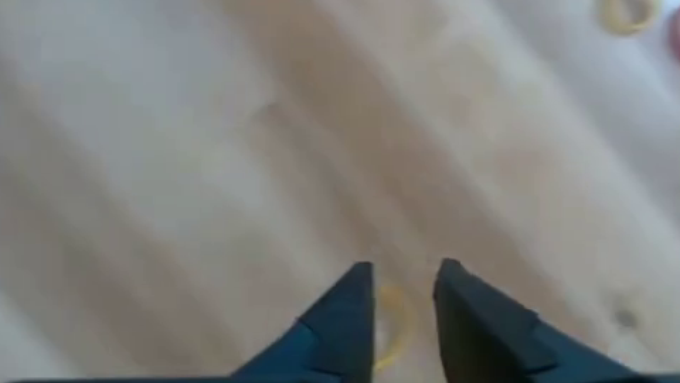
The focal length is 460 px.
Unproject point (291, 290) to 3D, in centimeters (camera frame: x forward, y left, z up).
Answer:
(18.2, 1.9, -3.9)

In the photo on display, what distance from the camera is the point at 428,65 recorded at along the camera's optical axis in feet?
0.633

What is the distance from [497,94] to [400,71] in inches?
1.70

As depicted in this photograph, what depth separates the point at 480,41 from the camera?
0.641 ft

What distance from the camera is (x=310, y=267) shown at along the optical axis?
0.600ft

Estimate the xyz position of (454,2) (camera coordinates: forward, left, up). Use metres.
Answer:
(0.196, -0.049, 0.081)

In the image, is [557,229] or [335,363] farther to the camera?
[557,229]

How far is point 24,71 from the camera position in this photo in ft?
0.596

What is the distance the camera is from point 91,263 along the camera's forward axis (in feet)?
0.582

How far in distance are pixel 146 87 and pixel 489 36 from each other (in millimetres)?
143

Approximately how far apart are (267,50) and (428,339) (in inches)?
5.27

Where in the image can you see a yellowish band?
(391,326)

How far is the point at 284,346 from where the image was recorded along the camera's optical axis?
0.065 metres

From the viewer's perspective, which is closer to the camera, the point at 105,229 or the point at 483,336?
the point at 483,336

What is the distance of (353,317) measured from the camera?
2.92 inches

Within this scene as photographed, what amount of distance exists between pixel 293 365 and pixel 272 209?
12.6 centimetres

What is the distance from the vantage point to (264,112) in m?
0.187
